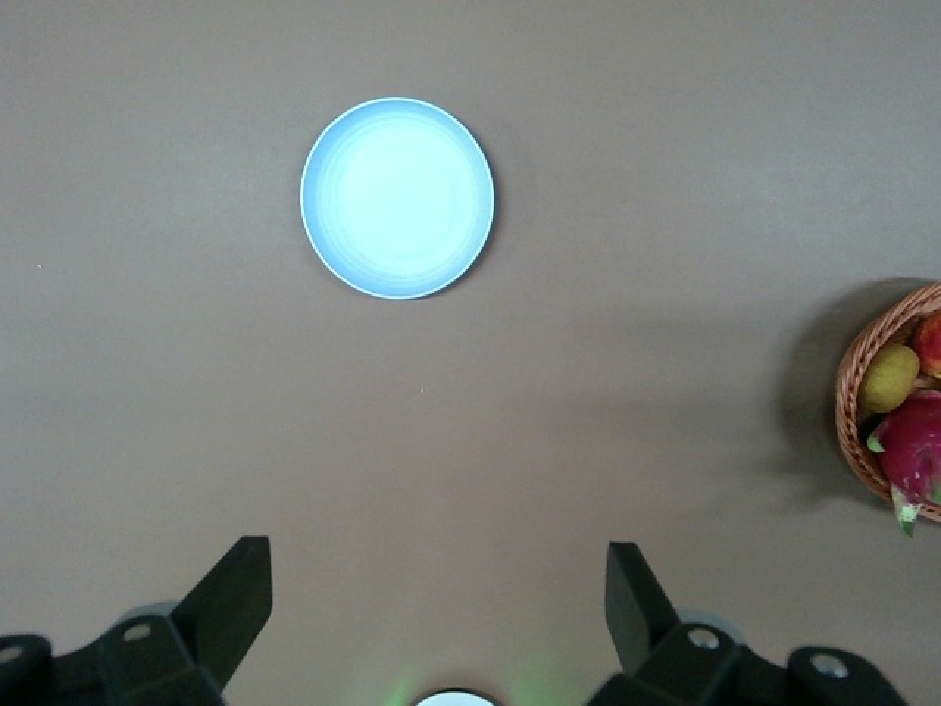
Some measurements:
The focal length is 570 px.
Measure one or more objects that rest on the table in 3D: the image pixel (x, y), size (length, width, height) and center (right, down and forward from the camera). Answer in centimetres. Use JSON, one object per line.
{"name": "light blue plate", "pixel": [397, 196], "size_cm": [19.4, 19.2, 1.9], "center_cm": [-7.5, -15.8, 59.6]}

